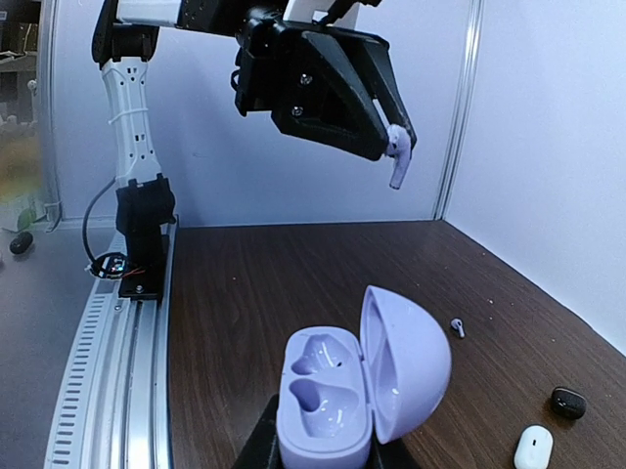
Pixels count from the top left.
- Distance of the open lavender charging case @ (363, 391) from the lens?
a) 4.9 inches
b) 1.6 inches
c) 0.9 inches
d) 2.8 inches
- d
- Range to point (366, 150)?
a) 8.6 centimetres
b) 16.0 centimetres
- b
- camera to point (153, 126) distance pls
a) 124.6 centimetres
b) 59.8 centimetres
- b
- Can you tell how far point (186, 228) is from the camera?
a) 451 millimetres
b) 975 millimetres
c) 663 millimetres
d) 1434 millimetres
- c
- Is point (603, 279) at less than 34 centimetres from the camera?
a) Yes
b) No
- b
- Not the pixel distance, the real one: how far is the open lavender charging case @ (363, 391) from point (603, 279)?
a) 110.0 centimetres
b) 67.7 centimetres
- b
